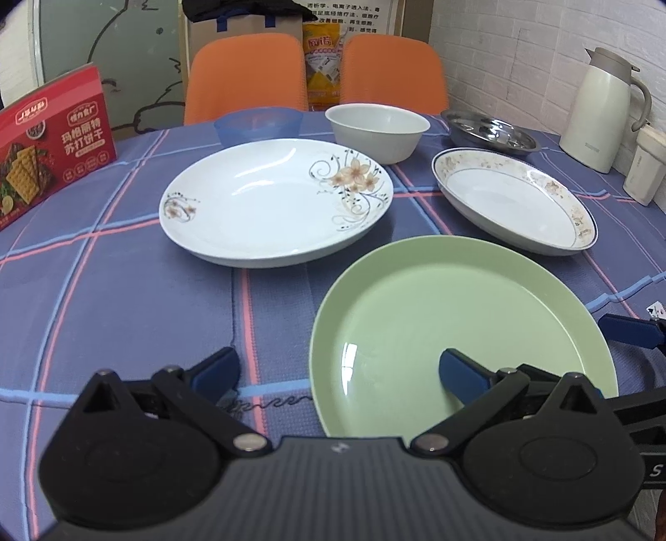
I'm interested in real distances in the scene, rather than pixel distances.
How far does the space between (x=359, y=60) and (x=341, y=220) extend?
79.4cm

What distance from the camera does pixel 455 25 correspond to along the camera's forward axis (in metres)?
0.85

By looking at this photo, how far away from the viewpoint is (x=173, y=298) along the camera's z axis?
17.1 centimetres

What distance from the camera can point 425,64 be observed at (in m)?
0.80

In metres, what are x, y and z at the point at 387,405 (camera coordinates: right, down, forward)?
(0.020, 0.060, 0.134)

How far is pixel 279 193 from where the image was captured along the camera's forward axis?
256mm

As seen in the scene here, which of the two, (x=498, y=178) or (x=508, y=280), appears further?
(x=498, y=178)

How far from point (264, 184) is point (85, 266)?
6.83 inches

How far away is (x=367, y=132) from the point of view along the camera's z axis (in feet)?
0.86

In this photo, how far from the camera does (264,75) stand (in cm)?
69.6

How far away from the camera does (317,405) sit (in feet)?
0.37

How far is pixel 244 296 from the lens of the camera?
0.18 metres

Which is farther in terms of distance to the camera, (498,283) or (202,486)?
(498,283)

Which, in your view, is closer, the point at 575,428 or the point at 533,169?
the point at 575,428

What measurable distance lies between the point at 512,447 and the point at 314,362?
0.300 feet

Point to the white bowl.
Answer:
(376, 131)

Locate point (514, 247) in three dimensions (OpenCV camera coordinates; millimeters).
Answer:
(137, -23, 223)

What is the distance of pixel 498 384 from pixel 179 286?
0.18m
